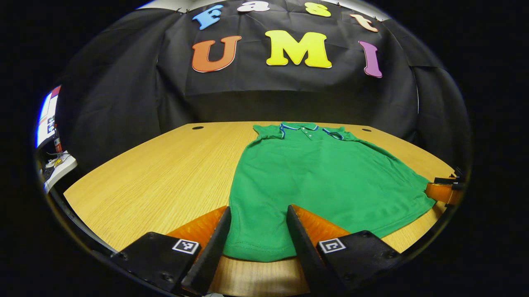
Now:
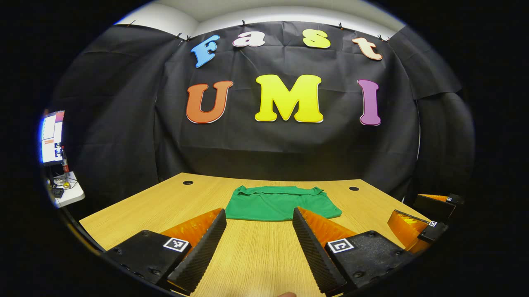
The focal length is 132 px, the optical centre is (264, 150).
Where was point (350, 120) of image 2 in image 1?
[355, 69]
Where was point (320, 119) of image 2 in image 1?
[329, 65]
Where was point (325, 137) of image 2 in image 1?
[335, 80]
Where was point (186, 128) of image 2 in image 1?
[192, 78]
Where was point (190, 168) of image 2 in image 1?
[196, 117]
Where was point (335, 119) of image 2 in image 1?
[342, 67]
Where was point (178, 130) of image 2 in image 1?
[183, 81]
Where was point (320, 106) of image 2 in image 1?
[327, 55]
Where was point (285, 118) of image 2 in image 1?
[296, 62]
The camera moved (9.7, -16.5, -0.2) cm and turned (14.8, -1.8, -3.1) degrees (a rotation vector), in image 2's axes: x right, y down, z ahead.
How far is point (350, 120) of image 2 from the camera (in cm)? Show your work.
Same point in image 1: (355, 69)
Lens distortion: too large to triangulate
Depth ≈ 56.0 cm
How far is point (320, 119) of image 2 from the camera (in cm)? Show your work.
Same point in image 1: (329, 65)
Lens distortion: too large to triangulate
Depth ≈ 59.3 cm
